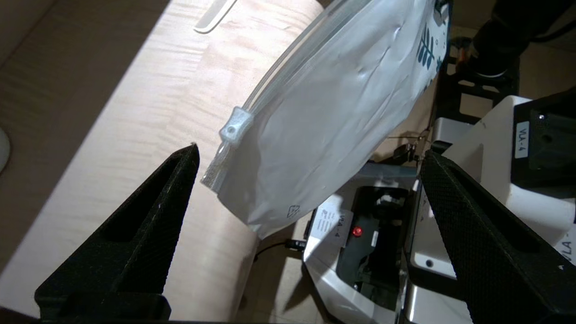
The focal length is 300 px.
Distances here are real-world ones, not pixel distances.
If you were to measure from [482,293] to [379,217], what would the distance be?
2.648 ft

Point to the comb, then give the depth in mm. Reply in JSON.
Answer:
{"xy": [213, 16], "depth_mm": 407}

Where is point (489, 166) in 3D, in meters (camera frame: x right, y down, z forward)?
(0.221, 0.005, 0.321)

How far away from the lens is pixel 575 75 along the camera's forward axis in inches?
55.32

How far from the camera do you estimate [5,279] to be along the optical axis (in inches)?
10.70

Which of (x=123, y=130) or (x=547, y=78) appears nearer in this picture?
(x=123, y=130)

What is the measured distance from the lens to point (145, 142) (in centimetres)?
33.2

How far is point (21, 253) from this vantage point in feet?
0.922

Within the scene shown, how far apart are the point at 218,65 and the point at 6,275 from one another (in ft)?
1.013

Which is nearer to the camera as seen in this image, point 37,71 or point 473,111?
point 37,71

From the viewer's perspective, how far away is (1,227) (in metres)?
0.290

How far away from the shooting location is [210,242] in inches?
11.50

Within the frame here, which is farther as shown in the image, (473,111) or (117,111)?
(473,111)

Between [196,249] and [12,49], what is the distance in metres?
0.352

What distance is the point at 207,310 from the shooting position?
0.891 feet

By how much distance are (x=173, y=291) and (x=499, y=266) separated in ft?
0.887

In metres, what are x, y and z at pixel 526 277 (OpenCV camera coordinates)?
(0.057, 0.028, 0.070)

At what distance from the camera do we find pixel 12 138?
0.326 meters

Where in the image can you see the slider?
(234, 125)
